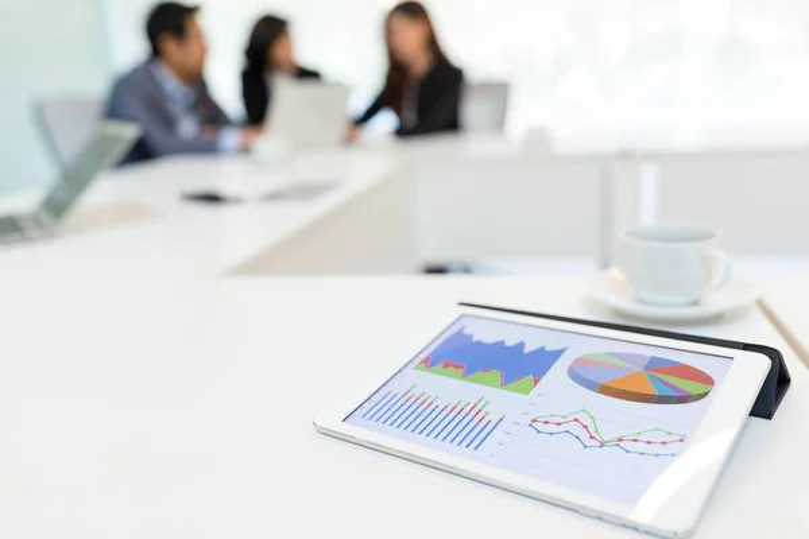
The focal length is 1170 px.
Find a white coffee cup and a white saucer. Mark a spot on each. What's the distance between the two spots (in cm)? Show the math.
White coffee cup: pixel (672, 263), depth ≈ 91.7 cm
White saucer: pixel (686, 313), depth ≈ 90.4 cm
Difference across the image ≈ 4.0 cm
Depth difference = 91.7 − 90.4 = 1.3 cm
Straight-line distance = √(difference across the image² + depth difference²) = √(4.0² + 1.3²) = 4.2 cm
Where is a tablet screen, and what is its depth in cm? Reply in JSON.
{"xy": [550, 404], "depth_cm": 76.3}
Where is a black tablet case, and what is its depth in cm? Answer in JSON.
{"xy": [767, 390], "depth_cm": 75.5}
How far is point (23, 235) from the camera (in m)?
1.32
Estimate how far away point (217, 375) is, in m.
0.85
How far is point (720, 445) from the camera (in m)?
0.71
